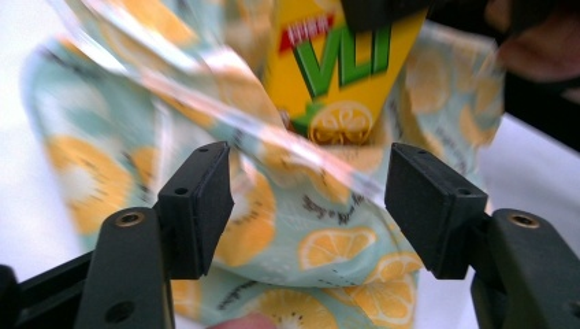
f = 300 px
In this picture, how far from the camera is point (118, 178) in m? Leave out the unit. Answer: 0.136
In this picture, how far from the camera is point (535, 52) in m? Leave out the unit. Answer: 0.159
In this picture, how far from the camera is point (59, 111) in m? Leave out the unit. Answer: 0.138
In this picture, how far from the camera is point (99, 89) in m? Leave out the unit. Answer: 0.142
In this picture, how far from the camera is point (497, 14) in m? Leave out the unit. Answer: 0.153
In this picture, how far from the camera is point (186, 167) in m? Leave out the unit. Answer: 0.084
Based on this photo, what's the distance between point (199, 137) and point (59, 111) in m? Leave out the unit. Answer: 0.071
